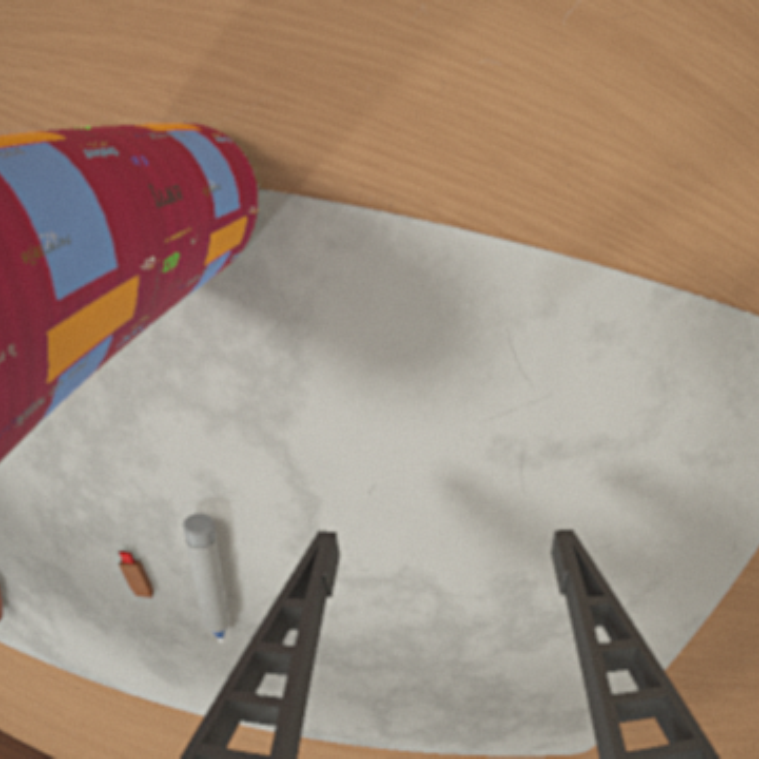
Is the marker at x=207, y=572 left or right of the robot hand? Answer in a sentence.

The side of the gripper that the marker at x=207, y=572 is on is the left.

Which do the jaws come closer to, point x=576, y=391 or the plug at x=135, y=574? Answer in a sentence.

Considering point x=576, y=391 and the plug at x=135, y=574, the one nearest the gripper tips turns out to be point x=576, y=391.

Estimate the distance from the fingertips to point x=93, y=492. In centimeters, please. Round it. Answer in a sentence.

The Euclidean distance from the gripper fingertips to point x=93, y=492 is 18 cm.

tcp to the marker at x=207, y=572 along the approach axis, how far
In centimeters, please. Round it. Answer in a sentence.

In the gripper's forward direction, the gap from the tips to the marker at x=207, y=572 measures 5 cm.

For alignment with the marker at x=207, y=572, how much vertical motion in the tool frame does the gripper need (centimeters)? Round it. Answer in a sentence.

According to the wrist camera, the marker at x=207, y=572 sits relative to the claw's center line at 7 cm down.

